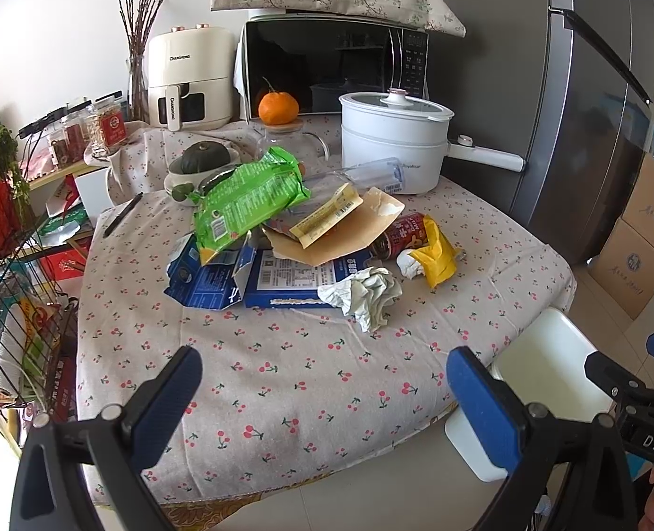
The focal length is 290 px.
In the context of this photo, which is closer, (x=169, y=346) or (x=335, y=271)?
(x=169, y=346)

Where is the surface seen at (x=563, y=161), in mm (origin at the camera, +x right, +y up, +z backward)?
(559, 247, -485)

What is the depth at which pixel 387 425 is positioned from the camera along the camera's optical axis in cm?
25.0

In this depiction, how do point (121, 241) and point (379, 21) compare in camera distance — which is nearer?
point (121, 241)

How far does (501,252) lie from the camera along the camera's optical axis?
43.1cm

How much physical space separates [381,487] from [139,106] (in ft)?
3.678

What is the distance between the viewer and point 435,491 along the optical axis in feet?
1.297

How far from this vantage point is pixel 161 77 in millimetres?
524

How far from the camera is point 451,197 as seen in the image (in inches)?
22.45

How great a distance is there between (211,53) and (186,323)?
64.2 centimetres

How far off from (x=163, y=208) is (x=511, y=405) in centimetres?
61.3

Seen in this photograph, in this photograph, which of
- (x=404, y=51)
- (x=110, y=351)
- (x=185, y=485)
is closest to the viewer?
(x=185, y=485)

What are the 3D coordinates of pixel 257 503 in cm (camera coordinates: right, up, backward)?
(-12.2, -42.5, -37.8)

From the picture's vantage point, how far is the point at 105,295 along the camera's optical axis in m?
0.324

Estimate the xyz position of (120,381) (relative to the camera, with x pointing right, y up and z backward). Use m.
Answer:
(-0.216, -0.121, -0.231)

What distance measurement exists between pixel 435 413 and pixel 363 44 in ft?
2.388

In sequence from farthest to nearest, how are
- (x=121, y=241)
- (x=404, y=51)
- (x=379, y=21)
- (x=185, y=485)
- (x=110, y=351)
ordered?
(x=404, y=51) > (x=379, y=21) > (x=121, y=241) > (x=110, y=351) > (x=185, y=485)

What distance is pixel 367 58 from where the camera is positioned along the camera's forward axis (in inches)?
22.16

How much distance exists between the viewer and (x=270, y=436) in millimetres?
219

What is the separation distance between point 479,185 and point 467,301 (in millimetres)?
542

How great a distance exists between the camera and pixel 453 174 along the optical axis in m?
0.838

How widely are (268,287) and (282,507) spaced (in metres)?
0.404

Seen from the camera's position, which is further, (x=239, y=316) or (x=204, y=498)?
(x=239, y=316)
